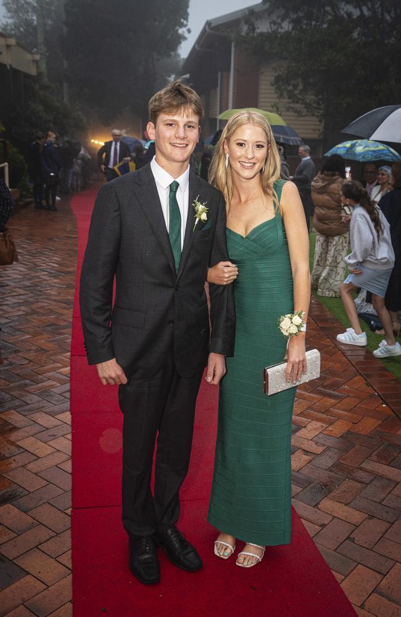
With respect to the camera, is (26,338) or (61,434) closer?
(61,434)

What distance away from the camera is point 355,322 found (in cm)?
609

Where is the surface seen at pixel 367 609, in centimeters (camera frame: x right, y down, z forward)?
(73, 131, 255)

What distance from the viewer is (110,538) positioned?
290 cm

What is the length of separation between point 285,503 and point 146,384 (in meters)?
0.92

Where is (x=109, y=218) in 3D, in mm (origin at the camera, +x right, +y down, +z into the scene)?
(-366, -364, 2361)

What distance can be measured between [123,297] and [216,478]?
42.9 inches

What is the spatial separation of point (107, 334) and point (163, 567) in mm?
1166

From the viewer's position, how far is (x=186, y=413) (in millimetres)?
2701

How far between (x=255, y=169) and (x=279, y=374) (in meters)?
0.92

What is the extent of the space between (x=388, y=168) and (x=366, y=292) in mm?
1700

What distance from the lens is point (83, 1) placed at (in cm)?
3284

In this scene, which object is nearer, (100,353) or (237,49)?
(100,353)

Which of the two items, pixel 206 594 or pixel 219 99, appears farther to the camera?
pixel 219 99

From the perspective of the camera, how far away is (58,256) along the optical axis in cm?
968

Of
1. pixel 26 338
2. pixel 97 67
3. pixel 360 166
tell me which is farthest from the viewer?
pixel 97 67

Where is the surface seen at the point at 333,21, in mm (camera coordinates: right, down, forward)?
(3833, -8262, 16906)

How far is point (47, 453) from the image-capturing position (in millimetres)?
3715

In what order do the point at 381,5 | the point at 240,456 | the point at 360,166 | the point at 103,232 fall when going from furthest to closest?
the point at 360,166
the point at 381,5
the point at 240,456
the point at 103,232

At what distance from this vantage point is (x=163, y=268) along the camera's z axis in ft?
7.98

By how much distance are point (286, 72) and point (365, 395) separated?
52.6 ft

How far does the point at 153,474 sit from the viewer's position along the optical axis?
11.4ft

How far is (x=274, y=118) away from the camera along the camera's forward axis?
37.5 feet
